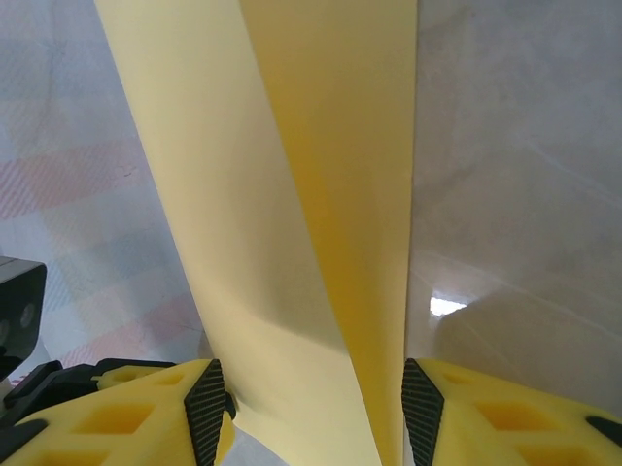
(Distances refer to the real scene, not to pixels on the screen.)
How far is point column 388, row 185 located from point column 556, row 428?
Approximately 0.053 m
How far is point column 80, row 381 located from point column 44, row 326?
Approximately 0.464 m
How far is point column 183, row 168 located from point column 171, row 95?
Approximately 0.022 m
